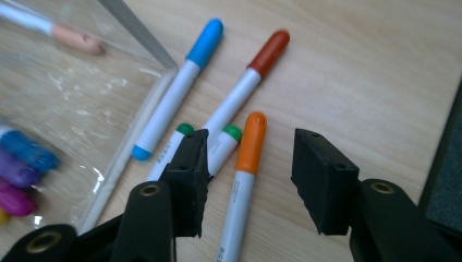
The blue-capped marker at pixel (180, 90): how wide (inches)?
The blue-capped marker at pixel (180, 90): about 0.5 inches.
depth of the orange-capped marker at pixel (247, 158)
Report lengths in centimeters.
Close to 17.4 centimeters.
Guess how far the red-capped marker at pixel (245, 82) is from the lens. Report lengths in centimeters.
19.0 centimeters.
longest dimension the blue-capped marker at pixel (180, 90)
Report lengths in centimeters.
Roughly 13.3 centimeters at its longest.
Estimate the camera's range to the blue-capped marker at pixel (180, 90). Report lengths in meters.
About 0.192 meters from the camera.
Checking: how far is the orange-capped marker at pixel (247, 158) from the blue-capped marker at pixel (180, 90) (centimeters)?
They're about 7.7 centimeters apart.
